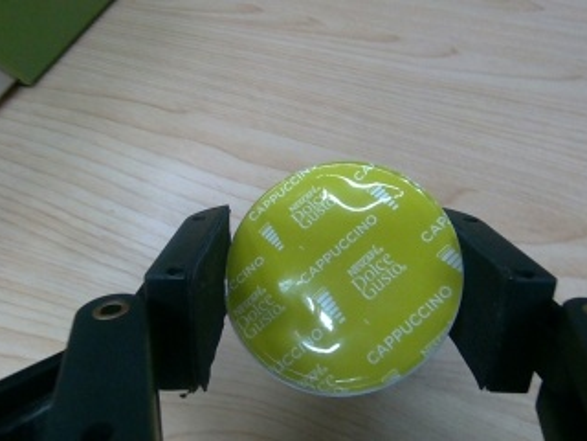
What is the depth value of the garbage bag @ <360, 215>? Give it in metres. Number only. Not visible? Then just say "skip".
skip
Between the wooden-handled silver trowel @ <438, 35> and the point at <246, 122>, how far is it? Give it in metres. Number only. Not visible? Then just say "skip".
skip
